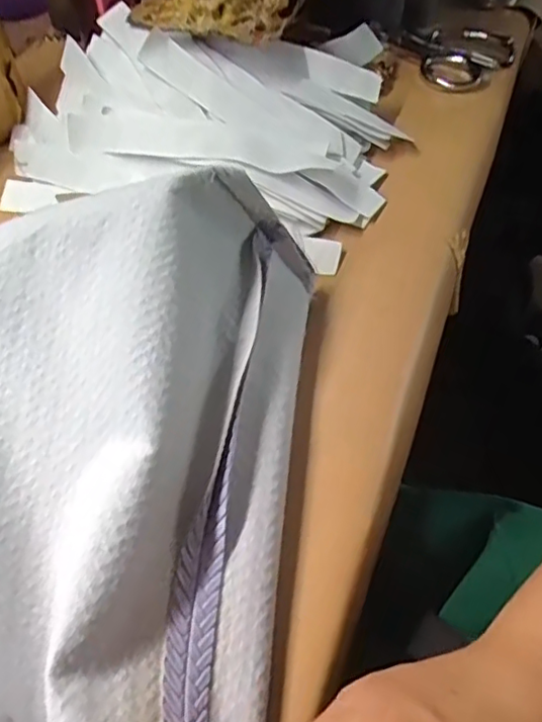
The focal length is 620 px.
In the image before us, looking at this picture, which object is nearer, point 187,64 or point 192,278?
point 192,278

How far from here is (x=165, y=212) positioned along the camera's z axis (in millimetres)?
283

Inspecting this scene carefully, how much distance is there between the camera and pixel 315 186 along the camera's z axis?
41.7cm

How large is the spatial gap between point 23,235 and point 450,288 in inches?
10.35

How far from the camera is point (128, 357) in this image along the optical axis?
261 millimetres

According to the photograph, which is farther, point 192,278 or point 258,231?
point 258,231

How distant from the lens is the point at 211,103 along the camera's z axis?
0.439 metres

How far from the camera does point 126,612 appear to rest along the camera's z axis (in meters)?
0.231

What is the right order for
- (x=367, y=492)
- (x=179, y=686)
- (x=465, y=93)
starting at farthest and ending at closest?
(x=465, y=93) → (x=367, y=492) → (x=179, y=686)

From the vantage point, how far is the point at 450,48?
532 mm

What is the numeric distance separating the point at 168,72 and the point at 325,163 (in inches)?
5.07

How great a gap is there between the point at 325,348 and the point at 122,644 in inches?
7.86

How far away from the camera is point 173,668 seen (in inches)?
9.39

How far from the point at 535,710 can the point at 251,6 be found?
0.444 m

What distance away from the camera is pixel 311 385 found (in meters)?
0.350

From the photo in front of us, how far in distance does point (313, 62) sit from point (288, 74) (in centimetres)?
2.5

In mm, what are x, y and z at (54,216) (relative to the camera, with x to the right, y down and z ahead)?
(-103, -68, 294)

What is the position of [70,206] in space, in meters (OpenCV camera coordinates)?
(-0.095, -0.073, 0.295)

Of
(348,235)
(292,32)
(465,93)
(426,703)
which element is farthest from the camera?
(465,93)

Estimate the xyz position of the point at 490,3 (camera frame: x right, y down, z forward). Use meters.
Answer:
(0.195, -0.318, 0.574)

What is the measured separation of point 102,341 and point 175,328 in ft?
0.107

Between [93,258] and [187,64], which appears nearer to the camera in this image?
[93,258]

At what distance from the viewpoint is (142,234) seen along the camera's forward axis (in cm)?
28.0
